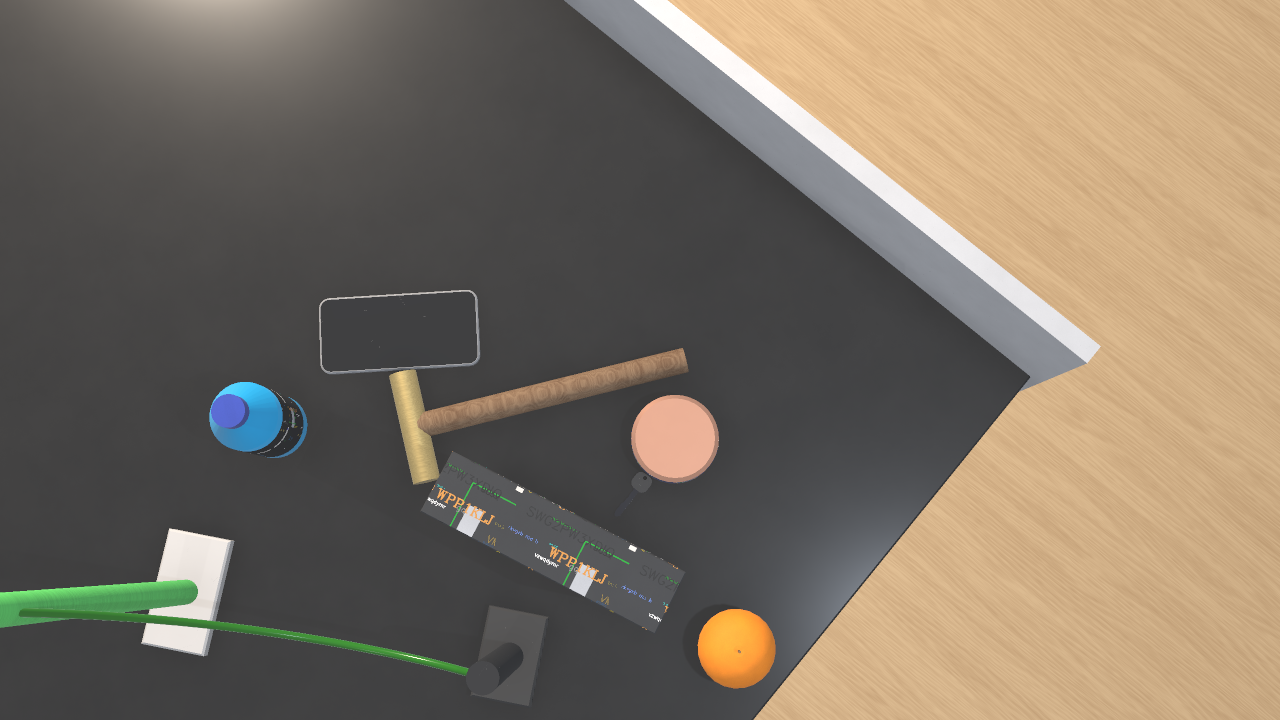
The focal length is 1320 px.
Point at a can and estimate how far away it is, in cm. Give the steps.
Position in the image: (674, 439)
Edge pixels: (675, 395), (675, 483)
Size in pixels = 483 - 395 = 88 px
True size: about 8.5 cm
Depth = focal length * true size / size in pixels = 1320 * 8.5 / 88 = 127.5 cm
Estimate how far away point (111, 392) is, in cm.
131.8
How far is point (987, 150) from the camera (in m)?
2.177
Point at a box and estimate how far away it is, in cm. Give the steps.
Position in the image: (554, 542)
Edge pixels: (437, 480), (670, 602)
Size in pixels = sqrt((670 - 437)^2 + (602 - 480)^2) = 263 px
True size: about 19.9 cm
Depth = focal length * true size / size in pixels = 1320 * 19.9 / 263 = 99.9 cm
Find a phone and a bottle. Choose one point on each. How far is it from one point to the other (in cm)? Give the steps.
Phone: at (399, 332), depth: about 131.7 cm
Bottle: at (257, 420), depth: about 118.9 cm
Offset in the image plane: about 13.3 cm
Depth offset = 131.7 - 118.9 = 12.8 cm
Distance = sqrt(offset in the image plane^2 + depth offset^2) = sqrt(13.3^2 + 12.8^2) = 18.5 cm
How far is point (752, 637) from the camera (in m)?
1.218
